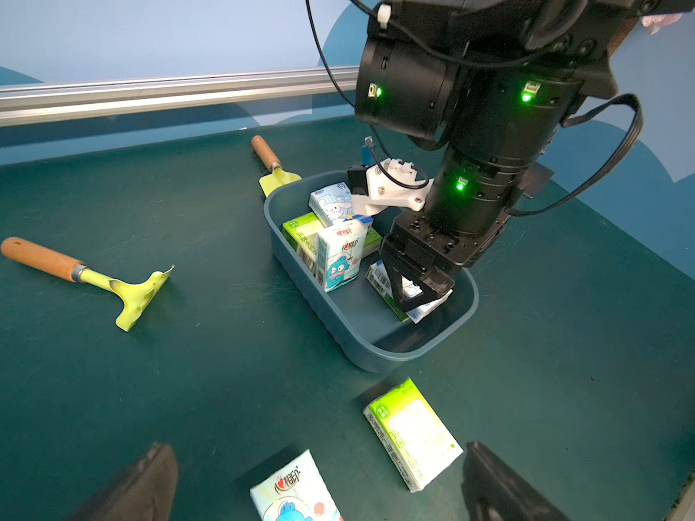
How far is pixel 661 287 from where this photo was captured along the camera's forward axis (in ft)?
1.62

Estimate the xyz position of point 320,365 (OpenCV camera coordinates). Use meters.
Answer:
(-0.028, 0.100, 0.290)

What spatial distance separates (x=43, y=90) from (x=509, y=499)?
546 millimetres

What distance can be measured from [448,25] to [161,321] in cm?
31.6

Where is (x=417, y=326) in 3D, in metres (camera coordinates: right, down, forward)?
(0.079, 0.072, 0.342)

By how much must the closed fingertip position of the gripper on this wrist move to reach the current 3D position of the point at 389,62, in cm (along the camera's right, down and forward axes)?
(3.2, -16.1, 8.4)

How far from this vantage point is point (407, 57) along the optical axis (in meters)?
0.17

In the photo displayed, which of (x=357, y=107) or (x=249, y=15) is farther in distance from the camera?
(x=249, y=15)

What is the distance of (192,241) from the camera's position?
34.4 cm

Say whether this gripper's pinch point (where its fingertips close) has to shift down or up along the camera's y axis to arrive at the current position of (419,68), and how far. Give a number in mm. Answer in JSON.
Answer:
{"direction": "up", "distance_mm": 156}

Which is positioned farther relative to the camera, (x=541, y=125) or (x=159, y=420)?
(x=159, y=420)

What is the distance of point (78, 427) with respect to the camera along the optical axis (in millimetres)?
210

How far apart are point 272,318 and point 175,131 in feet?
1.18

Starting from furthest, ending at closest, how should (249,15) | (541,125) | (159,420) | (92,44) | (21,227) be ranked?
(249,15) → (92,44) → (21,227) → (159,420) → (541,125)

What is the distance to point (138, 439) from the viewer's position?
0.22 meters

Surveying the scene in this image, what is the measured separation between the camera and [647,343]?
0.41 metres

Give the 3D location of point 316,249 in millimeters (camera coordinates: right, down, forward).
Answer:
(-36, -10, 321)

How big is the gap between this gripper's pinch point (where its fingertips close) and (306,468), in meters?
0.15

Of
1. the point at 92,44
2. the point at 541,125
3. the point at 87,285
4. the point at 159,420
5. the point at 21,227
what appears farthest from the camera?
the point at 92,44

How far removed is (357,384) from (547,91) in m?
0.25

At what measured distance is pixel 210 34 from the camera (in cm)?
42.5

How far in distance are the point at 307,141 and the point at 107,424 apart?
46.6cm

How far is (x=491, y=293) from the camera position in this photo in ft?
1.32

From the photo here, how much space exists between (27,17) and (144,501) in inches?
20.06

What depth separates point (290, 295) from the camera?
0.33m

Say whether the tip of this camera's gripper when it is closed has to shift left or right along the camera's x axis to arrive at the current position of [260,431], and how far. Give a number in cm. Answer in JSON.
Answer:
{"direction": "left", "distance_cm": 6.8}

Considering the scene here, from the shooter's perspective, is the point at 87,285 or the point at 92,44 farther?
the point at 92,44
